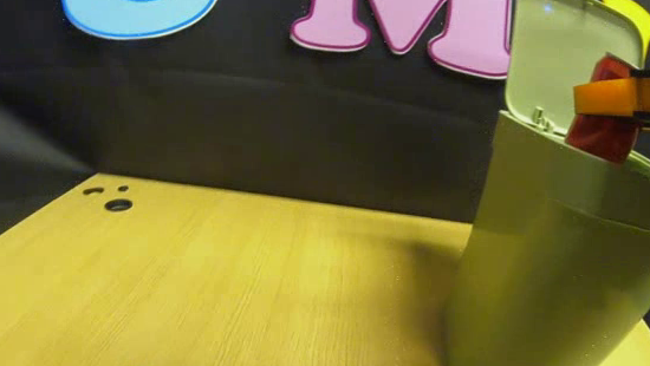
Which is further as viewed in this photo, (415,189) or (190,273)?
(415,189)

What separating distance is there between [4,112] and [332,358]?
81.0cm

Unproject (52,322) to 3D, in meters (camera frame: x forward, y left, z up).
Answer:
(0.322, 0.305, -0.182)

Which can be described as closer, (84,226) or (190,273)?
(190,273)

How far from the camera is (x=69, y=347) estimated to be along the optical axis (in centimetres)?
29.7

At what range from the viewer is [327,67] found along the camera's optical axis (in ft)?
1.84

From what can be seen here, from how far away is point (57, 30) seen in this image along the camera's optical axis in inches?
19.76

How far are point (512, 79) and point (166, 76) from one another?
0.52 meters

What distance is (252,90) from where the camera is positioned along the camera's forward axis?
58.6 centimetres

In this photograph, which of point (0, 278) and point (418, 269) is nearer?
point (0, 278)

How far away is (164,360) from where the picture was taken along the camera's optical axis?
32.1cm

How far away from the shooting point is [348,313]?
44.8cm

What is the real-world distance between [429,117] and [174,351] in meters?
0.53

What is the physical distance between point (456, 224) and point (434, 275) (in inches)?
8.65

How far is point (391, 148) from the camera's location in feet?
2.08

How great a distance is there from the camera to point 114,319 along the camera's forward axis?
0.36 m

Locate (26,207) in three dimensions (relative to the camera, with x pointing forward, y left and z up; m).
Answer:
(0.654, 0.661, -0.047)

